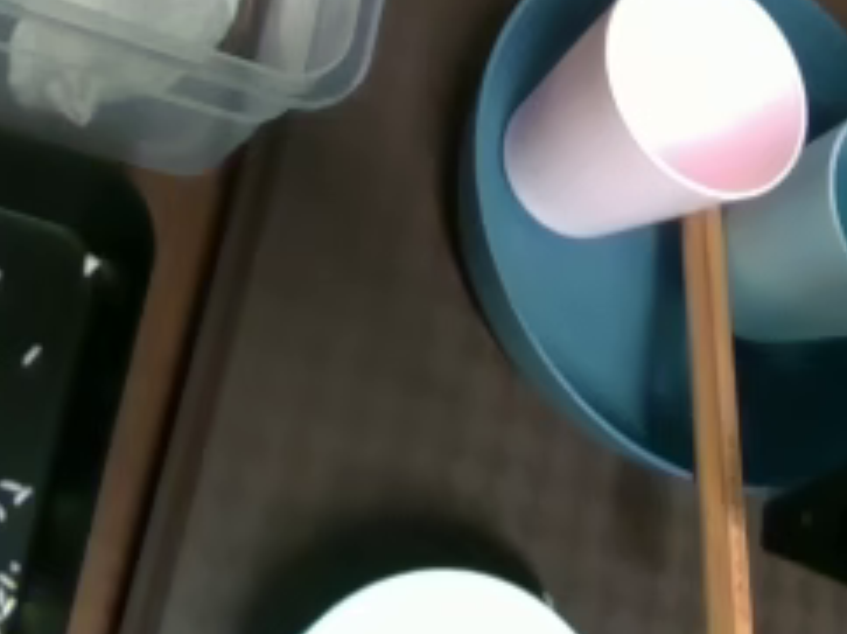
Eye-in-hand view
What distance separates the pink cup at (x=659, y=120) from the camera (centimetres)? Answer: 35.6 centimetres
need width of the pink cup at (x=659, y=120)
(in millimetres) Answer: 68 millimetres
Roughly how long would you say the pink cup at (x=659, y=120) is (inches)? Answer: 3.8 inches
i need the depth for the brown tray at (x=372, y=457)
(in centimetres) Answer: 37.7 centimetres
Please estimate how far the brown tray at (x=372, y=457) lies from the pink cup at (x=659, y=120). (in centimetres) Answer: 14.2 centimetres
